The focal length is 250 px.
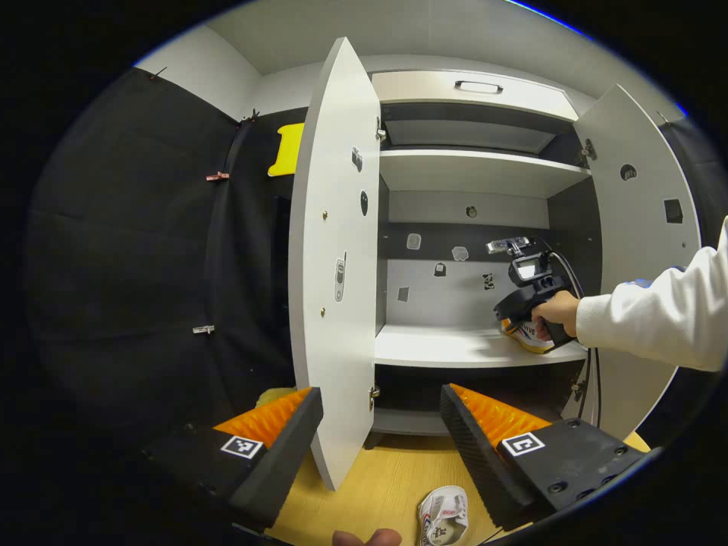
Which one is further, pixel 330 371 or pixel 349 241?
pixel 349 241

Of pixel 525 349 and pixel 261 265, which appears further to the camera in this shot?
pixel 261 265

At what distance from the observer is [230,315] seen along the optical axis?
0.916 m

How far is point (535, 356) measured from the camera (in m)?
0.368

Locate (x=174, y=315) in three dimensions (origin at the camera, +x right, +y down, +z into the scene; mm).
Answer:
(-721, 178, 696)

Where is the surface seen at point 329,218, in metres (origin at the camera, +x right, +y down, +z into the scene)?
(-0.035, -0.061, 0.233)

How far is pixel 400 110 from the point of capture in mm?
465

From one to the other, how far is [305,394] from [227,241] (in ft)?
3.252

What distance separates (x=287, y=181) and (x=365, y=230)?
0.743 metres

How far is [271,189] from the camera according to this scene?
92.6cm

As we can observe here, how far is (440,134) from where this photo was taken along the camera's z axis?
57.3cm

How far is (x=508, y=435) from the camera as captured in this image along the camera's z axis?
0.226 ft

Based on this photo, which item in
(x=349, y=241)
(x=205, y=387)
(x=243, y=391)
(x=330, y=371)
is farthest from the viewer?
(x=243, y=391)

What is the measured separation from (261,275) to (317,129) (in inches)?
33.14

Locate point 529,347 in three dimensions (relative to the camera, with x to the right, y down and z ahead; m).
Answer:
(0.334, 0.173, 0.388)

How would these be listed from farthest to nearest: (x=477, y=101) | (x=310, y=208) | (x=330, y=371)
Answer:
(x=477, y=101), (x=330, y=371), (x=310, y=208)

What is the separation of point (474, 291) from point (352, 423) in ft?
1.740

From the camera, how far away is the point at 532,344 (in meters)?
0.381

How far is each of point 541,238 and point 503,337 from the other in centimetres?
36.5

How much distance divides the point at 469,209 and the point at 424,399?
612mm

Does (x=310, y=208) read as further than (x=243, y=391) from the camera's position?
No

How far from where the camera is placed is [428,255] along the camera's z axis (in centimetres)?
68.2

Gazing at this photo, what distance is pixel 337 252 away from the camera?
254 mm
